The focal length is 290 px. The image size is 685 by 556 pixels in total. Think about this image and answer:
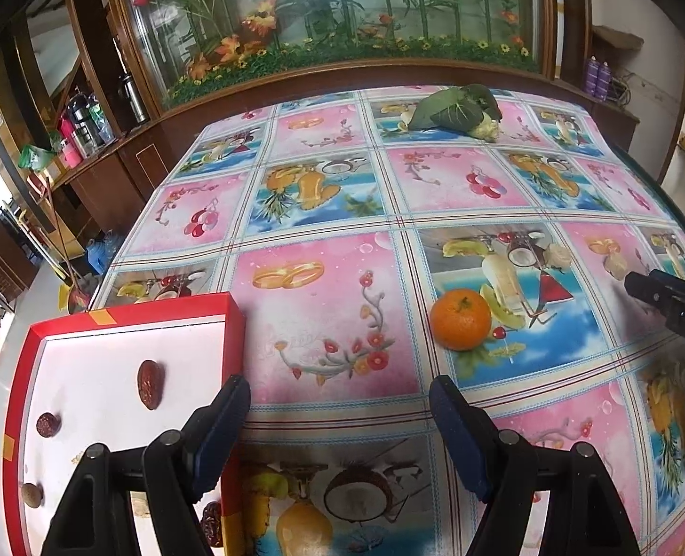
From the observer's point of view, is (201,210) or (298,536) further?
(201,210)

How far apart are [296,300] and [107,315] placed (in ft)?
0.51

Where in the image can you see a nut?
(30, 494)

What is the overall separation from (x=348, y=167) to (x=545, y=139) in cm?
32.8

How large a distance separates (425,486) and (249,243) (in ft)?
0.73

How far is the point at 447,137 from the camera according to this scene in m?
0.34

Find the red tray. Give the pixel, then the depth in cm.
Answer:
(131, 309), 16.9 cm

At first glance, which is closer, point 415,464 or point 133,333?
point 415,464

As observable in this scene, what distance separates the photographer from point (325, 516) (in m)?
0.11

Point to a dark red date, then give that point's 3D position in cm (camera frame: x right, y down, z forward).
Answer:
[151,391], at (-12.0, 6.8, 14.3)

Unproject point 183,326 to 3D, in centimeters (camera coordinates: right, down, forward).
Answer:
(-11.3, 3.3, 18.3)

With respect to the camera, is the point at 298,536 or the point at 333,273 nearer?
the point at 298,536

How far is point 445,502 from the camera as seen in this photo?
0.342 feet

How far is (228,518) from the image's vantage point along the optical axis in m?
0.09

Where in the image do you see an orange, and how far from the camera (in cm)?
(461, 318), 14.2 cm

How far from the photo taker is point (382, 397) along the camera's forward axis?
5.80 inches

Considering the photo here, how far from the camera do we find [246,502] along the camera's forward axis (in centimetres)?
11.4

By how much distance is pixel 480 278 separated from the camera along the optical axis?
0.619ft

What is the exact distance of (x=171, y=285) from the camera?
225mm

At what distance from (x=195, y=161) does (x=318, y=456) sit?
0.43 m

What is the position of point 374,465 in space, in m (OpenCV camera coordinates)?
(0.017, 0.094, 0.123)
